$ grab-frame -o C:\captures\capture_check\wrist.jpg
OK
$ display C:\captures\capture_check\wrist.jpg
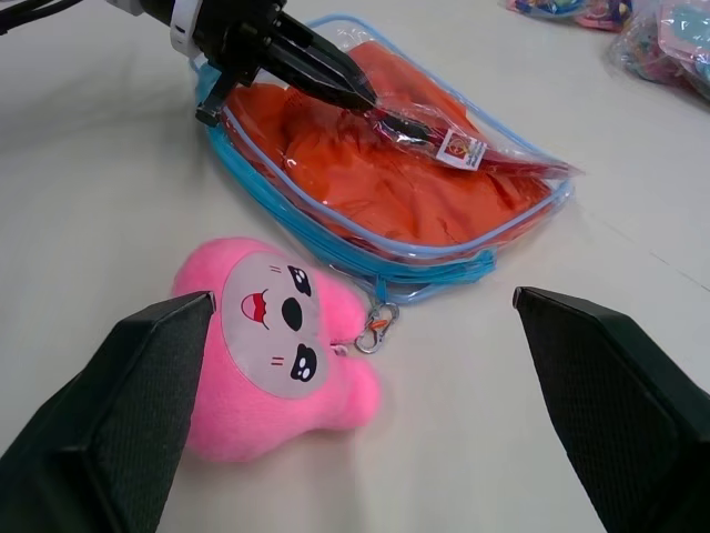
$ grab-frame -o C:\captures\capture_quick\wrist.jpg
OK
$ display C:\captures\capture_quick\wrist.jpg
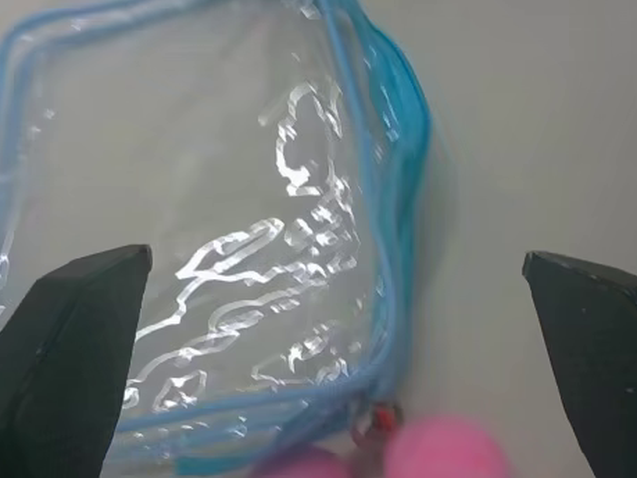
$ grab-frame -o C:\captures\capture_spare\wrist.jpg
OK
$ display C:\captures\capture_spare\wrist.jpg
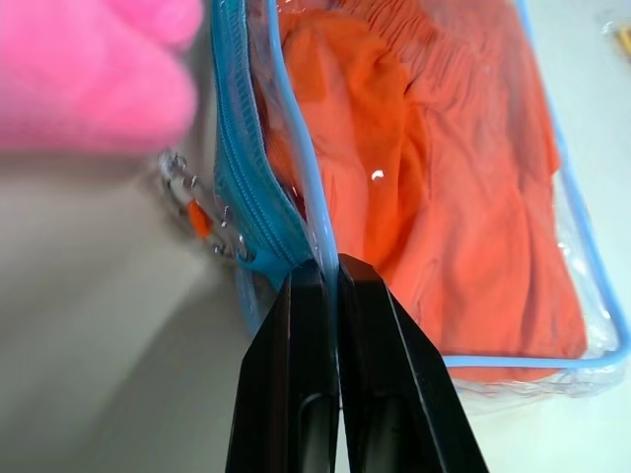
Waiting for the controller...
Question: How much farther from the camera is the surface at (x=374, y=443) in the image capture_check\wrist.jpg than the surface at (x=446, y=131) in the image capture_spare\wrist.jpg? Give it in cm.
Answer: 4.4cm.

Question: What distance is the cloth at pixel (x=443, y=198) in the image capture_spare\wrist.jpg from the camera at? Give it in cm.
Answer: About 13.8cm.

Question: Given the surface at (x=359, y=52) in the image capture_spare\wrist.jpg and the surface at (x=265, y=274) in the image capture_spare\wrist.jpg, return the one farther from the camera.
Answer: The surface at (x=359, y=52) in the image capture_spare\wrist.jpg.

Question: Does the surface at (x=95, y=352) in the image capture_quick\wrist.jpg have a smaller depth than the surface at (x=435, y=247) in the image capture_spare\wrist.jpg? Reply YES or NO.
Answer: YES.

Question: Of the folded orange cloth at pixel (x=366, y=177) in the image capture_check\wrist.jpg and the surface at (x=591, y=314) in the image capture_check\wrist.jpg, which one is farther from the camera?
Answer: The folded orange cloth at pixel (x=366, y=177) in the image capture_check\wrist.jpg.

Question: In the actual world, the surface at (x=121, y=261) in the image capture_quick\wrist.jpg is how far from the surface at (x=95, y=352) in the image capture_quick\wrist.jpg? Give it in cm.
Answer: About 1.8cm.

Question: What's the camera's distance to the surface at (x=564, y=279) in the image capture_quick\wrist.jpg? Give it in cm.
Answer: About 8.9cm.

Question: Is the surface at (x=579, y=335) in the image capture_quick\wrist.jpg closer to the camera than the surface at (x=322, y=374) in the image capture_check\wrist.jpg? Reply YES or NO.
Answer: YES.

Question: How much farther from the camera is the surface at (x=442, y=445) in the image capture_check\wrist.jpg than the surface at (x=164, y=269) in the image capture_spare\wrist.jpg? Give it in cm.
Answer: 8.9cm.

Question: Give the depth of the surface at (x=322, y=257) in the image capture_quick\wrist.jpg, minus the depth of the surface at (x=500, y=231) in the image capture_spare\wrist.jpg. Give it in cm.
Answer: 5.4cm.

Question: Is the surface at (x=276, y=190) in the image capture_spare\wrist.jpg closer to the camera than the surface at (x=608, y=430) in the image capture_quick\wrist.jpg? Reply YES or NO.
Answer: NO.

